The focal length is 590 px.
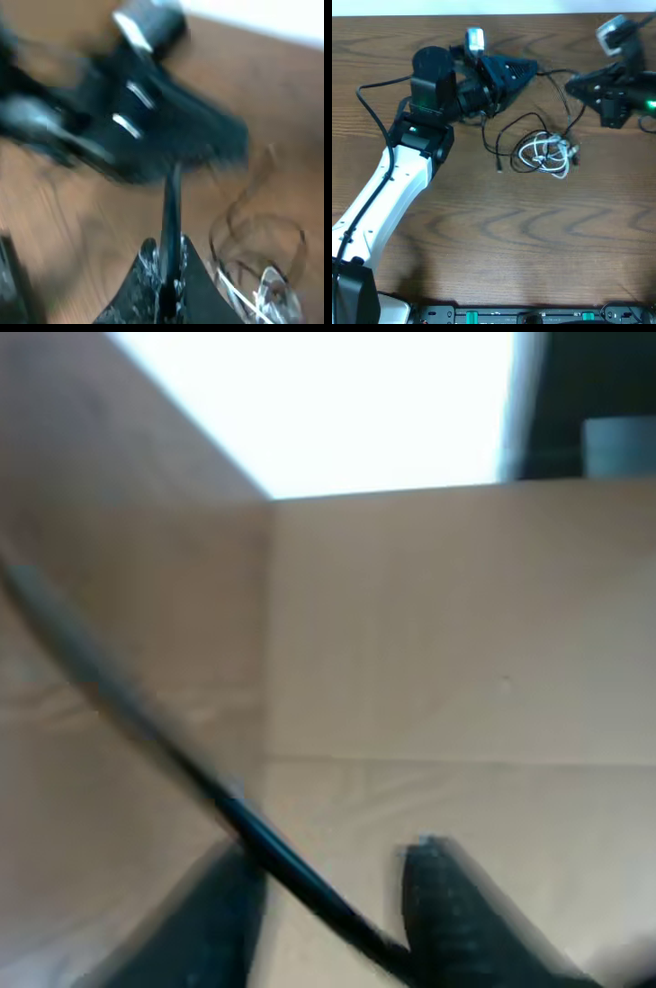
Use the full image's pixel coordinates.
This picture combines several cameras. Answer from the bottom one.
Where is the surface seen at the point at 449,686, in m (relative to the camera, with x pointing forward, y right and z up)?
(0.892, 0.183, -0.040)

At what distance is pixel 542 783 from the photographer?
0.853 meters

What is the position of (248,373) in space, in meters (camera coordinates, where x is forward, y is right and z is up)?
(0.606, -0.081, 0.294)

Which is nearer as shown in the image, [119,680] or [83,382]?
[83,382]

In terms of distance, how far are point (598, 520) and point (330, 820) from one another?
60.3 centimetres

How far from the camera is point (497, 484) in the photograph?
2.933 ft

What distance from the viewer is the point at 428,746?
89.4 cm

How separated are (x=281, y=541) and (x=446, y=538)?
264mm

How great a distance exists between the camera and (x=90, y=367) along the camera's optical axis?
502 millimetres

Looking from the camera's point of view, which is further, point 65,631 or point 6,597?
point 65,631

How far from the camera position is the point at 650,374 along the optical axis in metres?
0.702

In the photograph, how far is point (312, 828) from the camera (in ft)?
3.045

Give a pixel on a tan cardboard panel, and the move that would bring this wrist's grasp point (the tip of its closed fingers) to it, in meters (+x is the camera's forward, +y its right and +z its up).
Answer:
(533, 644), offset (0.771, 0.301, 0.057)

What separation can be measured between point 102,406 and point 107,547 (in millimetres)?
125

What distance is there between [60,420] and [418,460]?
0.493 m

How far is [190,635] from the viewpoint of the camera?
2.271 ft

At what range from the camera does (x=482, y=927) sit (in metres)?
0.064

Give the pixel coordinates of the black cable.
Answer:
[129,726]

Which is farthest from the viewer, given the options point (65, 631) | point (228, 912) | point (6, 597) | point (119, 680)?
point (119, 680)
